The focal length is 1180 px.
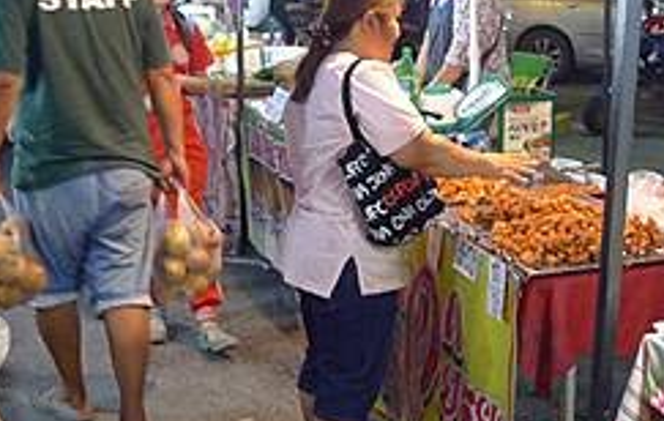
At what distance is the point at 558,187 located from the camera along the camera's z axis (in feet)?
14.6

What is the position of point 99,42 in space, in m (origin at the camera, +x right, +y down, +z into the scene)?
(-0.83, -0.60, 4.25)

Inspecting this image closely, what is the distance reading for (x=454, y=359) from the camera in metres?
3.98

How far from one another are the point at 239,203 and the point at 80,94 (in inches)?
138

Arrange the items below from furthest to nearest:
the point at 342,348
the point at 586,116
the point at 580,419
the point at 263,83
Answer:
the point at 586,116, the point at 263,83, the point at 580,419, the point at 342,348

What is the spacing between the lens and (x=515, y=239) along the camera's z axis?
12.1 feet

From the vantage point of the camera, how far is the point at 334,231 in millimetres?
3758

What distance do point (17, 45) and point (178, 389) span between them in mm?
1843

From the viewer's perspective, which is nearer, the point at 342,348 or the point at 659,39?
the point at 342,348

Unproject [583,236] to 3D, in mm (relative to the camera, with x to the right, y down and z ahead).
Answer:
(780, 80, 3648)

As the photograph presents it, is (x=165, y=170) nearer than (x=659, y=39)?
Yes

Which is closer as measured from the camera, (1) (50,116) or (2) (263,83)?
(1) (50,116)

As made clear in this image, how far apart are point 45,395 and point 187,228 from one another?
119cm

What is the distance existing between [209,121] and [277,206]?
4.64 ft

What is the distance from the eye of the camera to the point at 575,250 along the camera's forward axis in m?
3.58

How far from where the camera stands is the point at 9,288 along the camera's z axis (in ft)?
13.6

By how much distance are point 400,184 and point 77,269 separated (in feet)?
4.64

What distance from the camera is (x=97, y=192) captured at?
428 centimetres

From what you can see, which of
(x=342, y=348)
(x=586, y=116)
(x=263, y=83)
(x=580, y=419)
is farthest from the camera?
(x=586, y=116)

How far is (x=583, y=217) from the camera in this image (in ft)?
12.5

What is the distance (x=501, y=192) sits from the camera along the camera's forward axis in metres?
4.25

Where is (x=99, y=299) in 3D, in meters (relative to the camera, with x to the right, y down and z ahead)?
(-0.85, 0.32, 4.38)

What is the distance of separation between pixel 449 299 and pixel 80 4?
5.45ft
